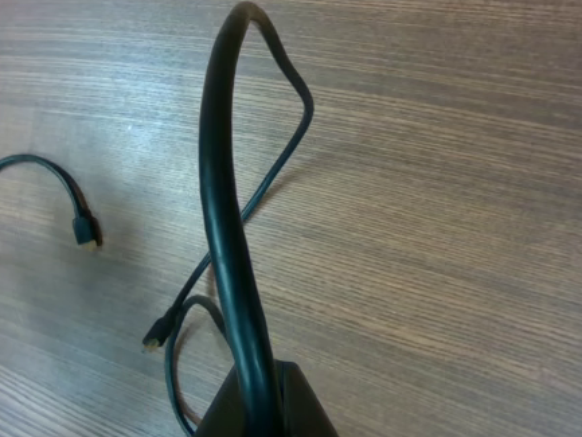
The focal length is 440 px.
**Question:** Which is at a greater distance from the camera, the spot at pixel (23, 374) or the spot at pixel (520, 34)?
**Answer:** The spot at pixel (23, 374) is the farther one.

**Question:** Between the spot at pixel (565, 81) and the spot at pixel (7, 223), which is at greater depth?
**Answer:** The spot at pixel (7, 223) is more distant.

**Question:** What's the length of the vector from the spot at pixel (319, 354) to the spot at pixel (574, 240) (inches)?
**Answer:** Just about 6.5 in.

**Question:** What distance is the spot at pixel (528, 203) from the camera at (inches)?
**Answer:** About 10.2 in from the camera.

**Question:** What is the Euclidean distance between the spot at pixel (7, 223) and the spot at pixel (23, 374) (inches)?
**Answer:** I get 5.1 in.

**Question:** how far away is the spot at pixel (319, 354) from the camera in this shot
(Unit: inches)
**Answer:** Close to 11.4 in.

**Question:** is the camera less than 13 in away from the spot at pixel (574, 240)
Yes or no?
**Answer:** Yes

